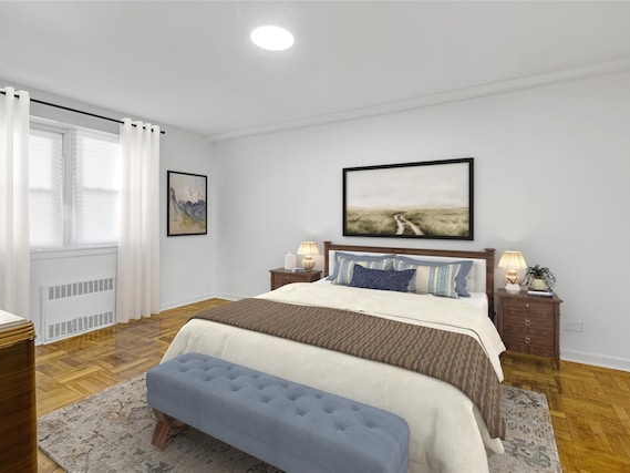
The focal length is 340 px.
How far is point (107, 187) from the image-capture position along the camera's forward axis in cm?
432

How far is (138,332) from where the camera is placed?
4.01m

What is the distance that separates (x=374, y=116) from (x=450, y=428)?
3.57 m

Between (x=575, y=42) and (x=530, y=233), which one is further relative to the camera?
(x=530, y=233)

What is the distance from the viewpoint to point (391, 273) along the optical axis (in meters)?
3.53

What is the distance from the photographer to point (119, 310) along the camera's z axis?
4.29m

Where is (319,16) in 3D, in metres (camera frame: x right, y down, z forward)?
(0.03, -1.47, 2.30)

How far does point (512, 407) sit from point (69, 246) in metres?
4.63

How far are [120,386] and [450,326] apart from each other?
2573 mm

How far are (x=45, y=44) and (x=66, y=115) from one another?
1322mm

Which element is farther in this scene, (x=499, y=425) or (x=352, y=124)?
(x=352, y=124)

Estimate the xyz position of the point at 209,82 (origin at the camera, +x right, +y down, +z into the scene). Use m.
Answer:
(-1.03, -1.52, 3.41)

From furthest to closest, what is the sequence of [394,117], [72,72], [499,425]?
[394,117]
[72,72]
[499,425]

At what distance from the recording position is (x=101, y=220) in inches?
169

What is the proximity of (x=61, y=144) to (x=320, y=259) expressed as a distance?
3334 millimetres

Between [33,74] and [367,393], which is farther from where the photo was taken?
[33,74]

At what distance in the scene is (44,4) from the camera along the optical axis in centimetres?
222

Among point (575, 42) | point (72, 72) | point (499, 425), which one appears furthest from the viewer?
point (72, 72)

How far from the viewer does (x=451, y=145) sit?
380cm

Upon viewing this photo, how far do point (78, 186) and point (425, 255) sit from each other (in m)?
4.09

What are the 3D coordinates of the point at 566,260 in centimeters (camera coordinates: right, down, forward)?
(242, 23, 328)

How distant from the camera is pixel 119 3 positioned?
2203 millimetres

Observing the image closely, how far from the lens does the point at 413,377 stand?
1.73 meters
